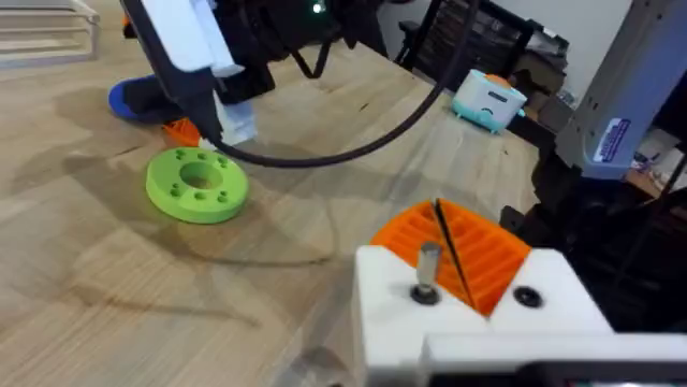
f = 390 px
From the camera, how far is the spot at column 188, row 282? In mm, please. Reply in plain English.
The camera is 294 millimeters from the spot at column 188, row 282.

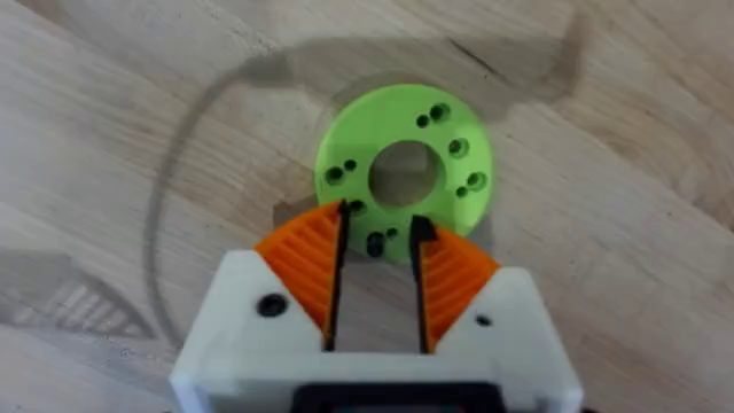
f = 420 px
From the camera, how far is the spot at column 137, row 243? In mm, please. Reply in plain English.
The camera is 218 millimeters from the spot at column 137, row 243.

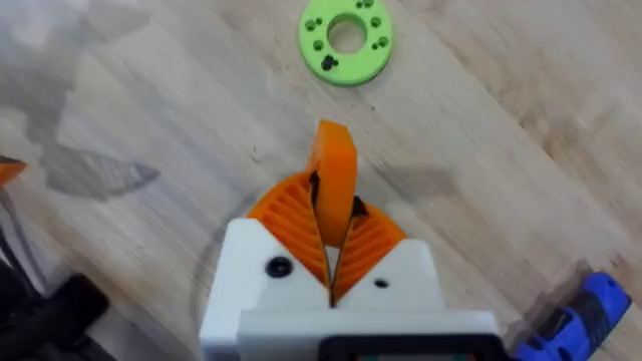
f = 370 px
From the camera, how far is the spot at column 154, row 187? In mm, please. Reply in plain English.
The camera is 354 millimeters from the spot at column 154, row 187.

